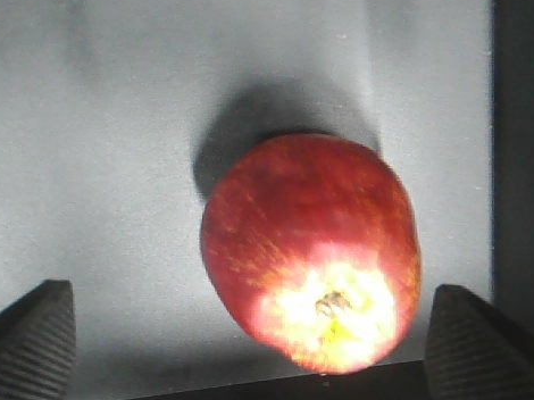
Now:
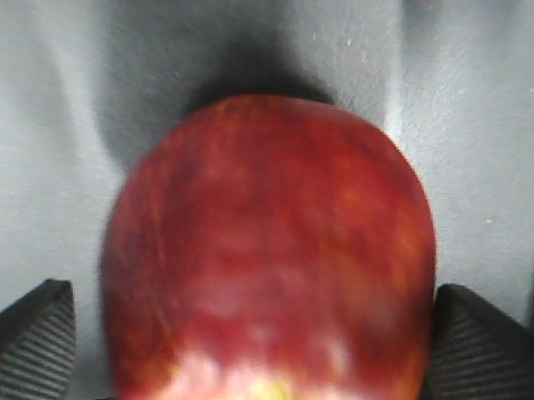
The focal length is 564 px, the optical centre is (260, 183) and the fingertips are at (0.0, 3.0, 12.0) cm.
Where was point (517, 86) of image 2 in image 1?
[455, 136]
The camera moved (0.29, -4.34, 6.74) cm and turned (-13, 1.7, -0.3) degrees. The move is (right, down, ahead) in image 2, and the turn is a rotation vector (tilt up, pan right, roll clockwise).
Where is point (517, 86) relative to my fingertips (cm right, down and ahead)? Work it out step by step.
Match in image 1: (455, 136)
Lens distortion: small
Without the rotation = (455, 136) rotated by (13, -1.7, 0.3) degrees = (445, 5)
Shift in y = 5 − 86 = -81 px
Pixels from centre = 5 − 183 = -178 px
Depth = (focal length × move down − pixels from centre × move ahead) / shift = (564 × (-4.34) − (-178) × 6.74) / (-81) = (-2447.76 − (-1199.72)) / (-81) = -1248.04 / (-81) = 15.4 cm
Right of the camera = (x − centre x) × depth / focal length = (517 − 260) × 15.4 / 564 = 7.0 cm
Down from the camera = (y − centre y) × depth / focal length = (86 − 183) × 15.4 / 564 = -2.6 cm
Offset = (right, down, depth) − fingertips = (7.0, -2.6, 15.4) − (0.0, 3.0, 12.0) = (7.0, -5.6, 3.4) cm
Is that point where the fingertips would close? no
